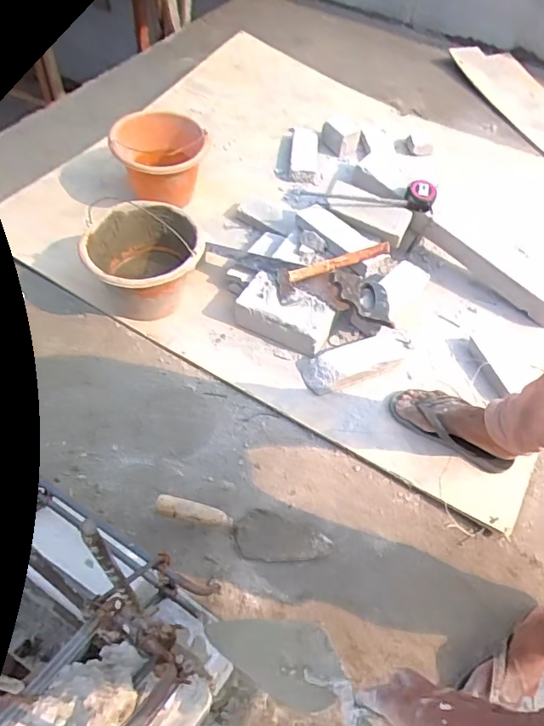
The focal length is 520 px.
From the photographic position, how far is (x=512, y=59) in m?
2.202

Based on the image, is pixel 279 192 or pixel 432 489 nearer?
pixel 432 489

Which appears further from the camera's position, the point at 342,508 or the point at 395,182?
the point at 395,182

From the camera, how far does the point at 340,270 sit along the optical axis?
47.06 inches

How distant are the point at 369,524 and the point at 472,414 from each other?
0.922 feet

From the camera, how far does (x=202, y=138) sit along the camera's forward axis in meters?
1.409

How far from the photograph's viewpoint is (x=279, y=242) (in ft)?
4.522

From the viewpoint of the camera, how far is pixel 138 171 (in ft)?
4.444

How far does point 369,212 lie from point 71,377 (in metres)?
0.813

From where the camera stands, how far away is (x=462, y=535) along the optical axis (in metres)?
0.949

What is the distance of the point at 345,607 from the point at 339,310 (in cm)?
59.8

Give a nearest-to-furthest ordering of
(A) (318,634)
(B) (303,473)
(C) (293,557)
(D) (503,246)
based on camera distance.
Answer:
(A) (318,634), (C) (293,557), (B) (303,473), (D) (503,246)

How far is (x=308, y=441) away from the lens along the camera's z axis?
104.7 cm

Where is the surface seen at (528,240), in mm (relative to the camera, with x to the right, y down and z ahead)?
(759, -364, 1544)

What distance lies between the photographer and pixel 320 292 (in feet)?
3.889

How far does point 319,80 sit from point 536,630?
194.3 cm

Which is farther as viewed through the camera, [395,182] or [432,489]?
[395,182]

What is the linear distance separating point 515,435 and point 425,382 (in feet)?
0.950

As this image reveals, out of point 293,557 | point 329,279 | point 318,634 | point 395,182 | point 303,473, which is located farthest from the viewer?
point 395,182

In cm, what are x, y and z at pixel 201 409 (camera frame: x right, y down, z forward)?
(-14.9, 9.7, 109.4)

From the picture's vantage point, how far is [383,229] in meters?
1.323

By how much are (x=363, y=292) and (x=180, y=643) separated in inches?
33.96

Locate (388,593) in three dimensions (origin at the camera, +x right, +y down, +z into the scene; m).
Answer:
(0.199, 0.393, 0.888)
